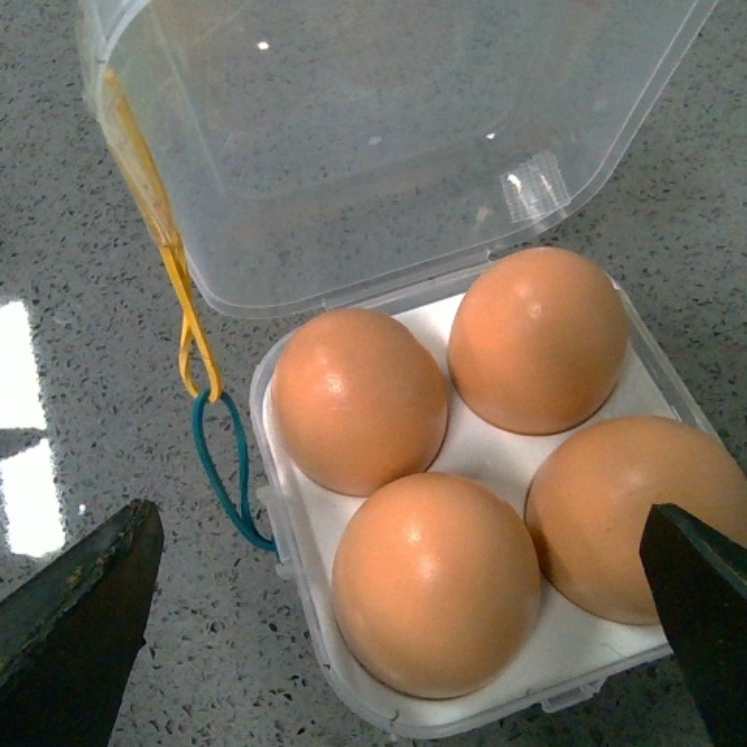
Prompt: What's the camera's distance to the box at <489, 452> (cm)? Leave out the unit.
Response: 14.8

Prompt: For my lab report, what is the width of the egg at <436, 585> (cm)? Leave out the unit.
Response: 4.2

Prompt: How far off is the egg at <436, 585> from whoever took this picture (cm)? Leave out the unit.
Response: 11.2

